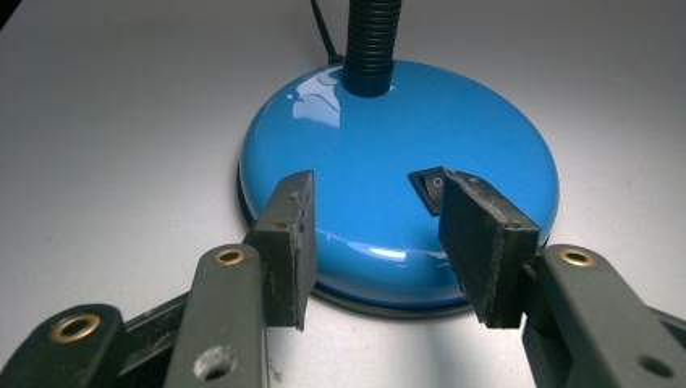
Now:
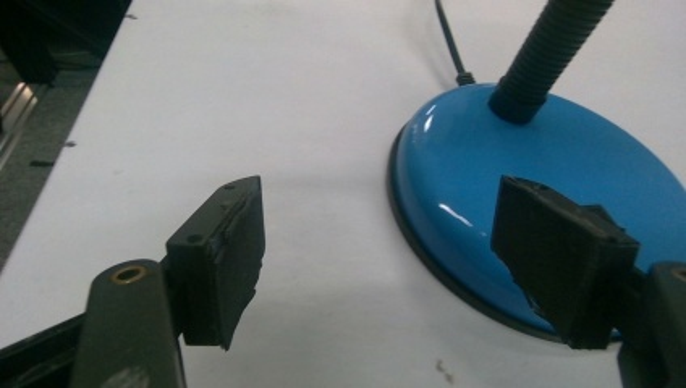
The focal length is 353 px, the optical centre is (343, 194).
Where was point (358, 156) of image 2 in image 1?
[216, 158]
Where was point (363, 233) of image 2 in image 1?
[207, 239]
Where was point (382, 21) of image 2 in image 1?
[266, 19]
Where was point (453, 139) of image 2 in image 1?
[295, 125]
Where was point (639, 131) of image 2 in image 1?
[527, 87]
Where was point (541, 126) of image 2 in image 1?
[396, 97]
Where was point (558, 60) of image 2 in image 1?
[385, 24]
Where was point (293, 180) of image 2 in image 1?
[139, 195]
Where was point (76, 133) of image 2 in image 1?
out of view
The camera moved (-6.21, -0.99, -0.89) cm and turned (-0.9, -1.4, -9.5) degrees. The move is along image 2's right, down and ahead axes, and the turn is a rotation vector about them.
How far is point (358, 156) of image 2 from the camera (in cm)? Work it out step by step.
Match in image 1: (216, 158)
Lens distortion: small
Corrected for the turn = (216, 158) rotated by (0.9, 1.4, 9.5) degrees = (233, 133)
Shift in x = 233 - 358 = -125 px
Pixels from centre = 233 - 343 = -110 px
Depth = (focal length * move right - pixels from centre * move ahead) / shift = (353 * (-6.21) - (-110) * (-0.89)) / (-125) = (-2192.13 - 97.9) / (-125) = -2290.03 / (-125) = 18.3 cm
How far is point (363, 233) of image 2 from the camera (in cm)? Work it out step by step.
Match in image 1: (207, 239)
Lens distortion: small
Corrected for the turn = (207, 239) rotated by (0.9, 1.4, 9.5) degrees = (212, 211)
Shift in x = 212 - 363 = -151 px
Pixels from centre = 212 - 343 = -131 px
Depth = (focal length * move right - pixels from centre * move ahead) / shift = (353 * (-6.21) - (-131) * (-0.89)) / (-151) = (-2192.13 - 116.59) / (-151) = -2308.72 / (-151) = 15.3 cm
